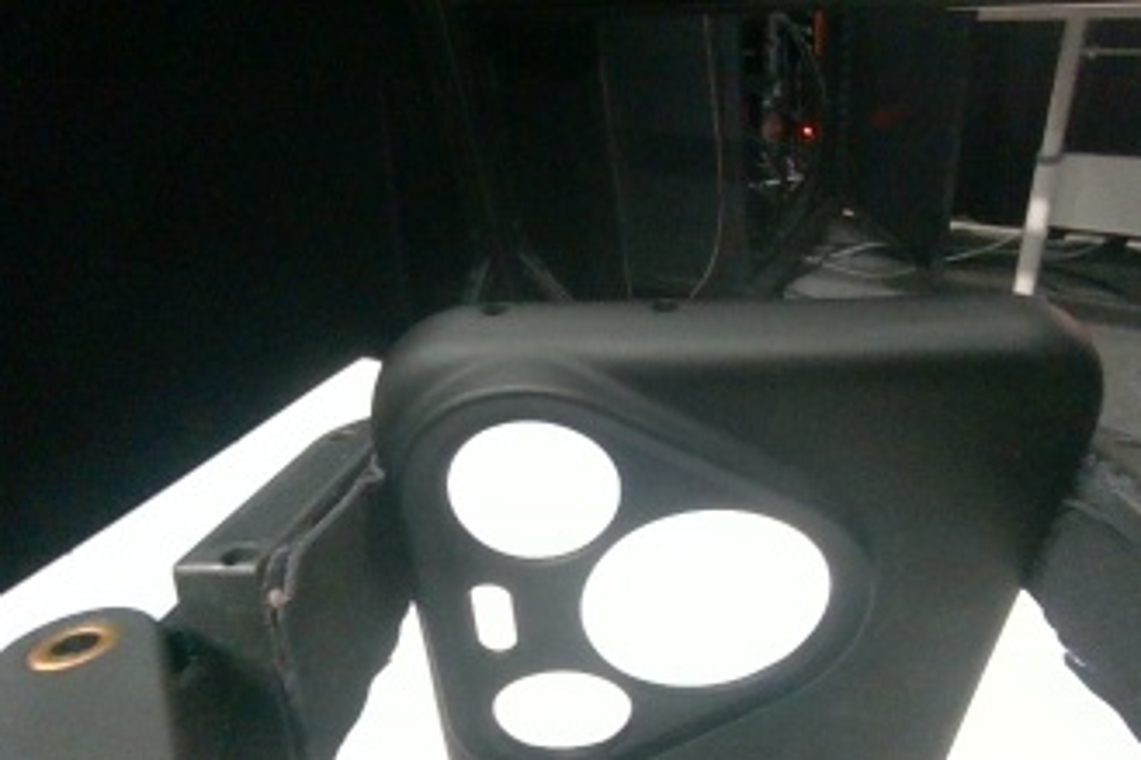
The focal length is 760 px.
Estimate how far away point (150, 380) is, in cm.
106.5
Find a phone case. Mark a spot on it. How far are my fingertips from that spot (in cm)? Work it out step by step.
Where the fingertips would meet: at (703, 458), depth: about 11.2 cm
Phone case: at (743, 588), depth: about 8.4 cm
Forward = object depth - fingertip depth = 8.4 - 11.2 = -2.8 cm
Right of the fingertips: about 0.2 cm
Down from the fingertips: about 1.3 cm
Straight-line distance = sqrt(forward^2 + right^2 + down^2) = sqrt((-2.8)^2 + 0.2^2 + 1.3^2) = 3.1 cm
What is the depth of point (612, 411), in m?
0.075
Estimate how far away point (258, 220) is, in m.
1.170
